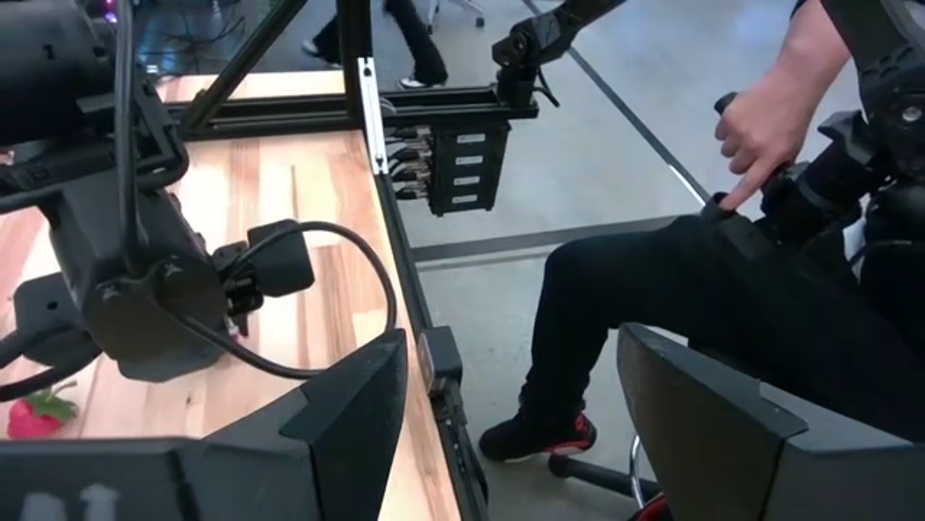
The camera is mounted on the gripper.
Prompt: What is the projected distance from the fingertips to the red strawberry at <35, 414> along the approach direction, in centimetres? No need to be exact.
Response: 19 cm

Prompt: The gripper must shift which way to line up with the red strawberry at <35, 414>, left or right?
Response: Left

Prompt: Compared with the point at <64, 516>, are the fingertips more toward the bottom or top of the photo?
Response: Top

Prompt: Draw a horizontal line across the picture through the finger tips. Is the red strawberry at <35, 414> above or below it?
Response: Below

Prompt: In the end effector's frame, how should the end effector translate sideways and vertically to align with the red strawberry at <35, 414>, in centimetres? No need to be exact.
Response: Left by 33 cm, down by 17 cm

